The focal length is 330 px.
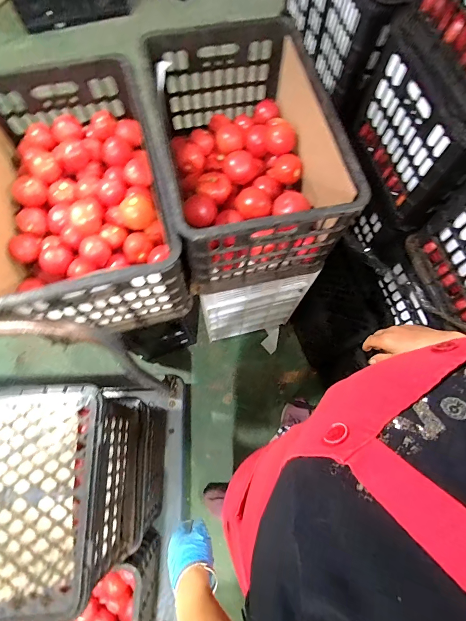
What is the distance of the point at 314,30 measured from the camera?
0.848 metres

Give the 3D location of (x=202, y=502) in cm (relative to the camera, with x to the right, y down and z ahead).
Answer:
(-10.6, 65.9, 112.3)

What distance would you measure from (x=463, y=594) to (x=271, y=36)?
90.1 centimetres

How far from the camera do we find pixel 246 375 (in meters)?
1.280

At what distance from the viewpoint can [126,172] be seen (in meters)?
0.682

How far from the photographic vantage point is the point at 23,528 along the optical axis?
1.656 ft

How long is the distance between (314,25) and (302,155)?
40.0 cm

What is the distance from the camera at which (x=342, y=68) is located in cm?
78.0

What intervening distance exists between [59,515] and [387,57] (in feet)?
3.393

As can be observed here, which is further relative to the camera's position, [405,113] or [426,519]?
[405,113]

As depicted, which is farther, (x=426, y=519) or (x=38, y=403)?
(x=38, y=403)

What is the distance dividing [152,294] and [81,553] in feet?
1.394

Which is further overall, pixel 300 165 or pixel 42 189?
pixel 300 165

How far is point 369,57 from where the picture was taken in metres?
0.709

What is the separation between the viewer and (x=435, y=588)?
148 millimetres

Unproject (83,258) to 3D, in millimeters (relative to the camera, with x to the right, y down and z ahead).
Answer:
(-278, -97, 607)

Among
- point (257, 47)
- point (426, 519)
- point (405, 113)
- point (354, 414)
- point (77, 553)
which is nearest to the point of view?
point (426, 519)

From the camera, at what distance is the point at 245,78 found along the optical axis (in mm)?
787

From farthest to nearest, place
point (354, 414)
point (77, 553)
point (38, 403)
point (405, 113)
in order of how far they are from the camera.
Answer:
point (405, 113), point (38, 403), point (77, 553), point (354, 414)

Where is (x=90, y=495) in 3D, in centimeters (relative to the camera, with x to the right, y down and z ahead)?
(-22.7, 29.4, 51.8)

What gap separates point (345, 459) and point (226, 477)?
3.655 ft

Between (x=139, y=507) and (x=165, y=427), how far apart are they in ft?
0.980

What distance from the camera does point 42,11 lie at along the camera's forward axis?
1.843m
